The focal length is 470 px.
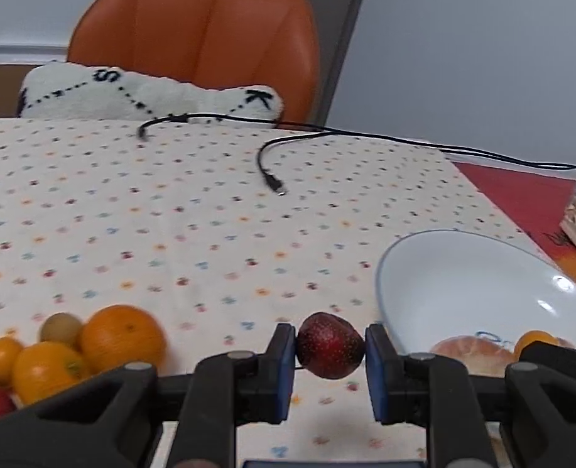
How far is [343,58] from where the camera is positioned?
5.851ft

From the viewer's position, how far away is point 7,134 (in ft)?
1.313

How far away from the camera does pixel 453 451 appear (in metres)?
0.064

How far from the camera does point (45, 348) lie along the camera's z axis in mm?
183

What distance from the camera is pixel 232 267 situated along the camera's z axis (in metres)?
0.319

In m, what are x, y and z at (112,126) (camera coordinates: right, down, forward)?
(-0.187, -0.112, 0.463)

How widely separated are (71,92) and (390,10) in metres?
1.210

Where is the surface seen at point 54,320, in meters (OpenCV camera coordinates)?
(-0.119, 0.043, 0.212)

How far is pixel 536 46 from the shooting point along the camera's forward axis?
3.112ft

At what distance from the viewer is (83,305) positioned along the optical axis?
255 mm

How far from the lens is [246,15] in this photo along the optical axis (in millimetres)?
805

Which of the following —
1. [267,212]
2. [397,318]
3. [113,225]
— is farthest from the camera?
[267,212]

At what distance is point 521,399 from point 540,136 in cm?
106.8

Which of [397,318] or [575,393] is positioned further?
[397,318]

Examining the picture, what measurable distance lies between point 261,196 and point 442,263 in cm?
16.6

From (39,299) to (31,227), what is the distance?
2.93 inches

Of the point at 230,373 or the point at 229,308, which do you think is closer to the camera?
the point at 230,373
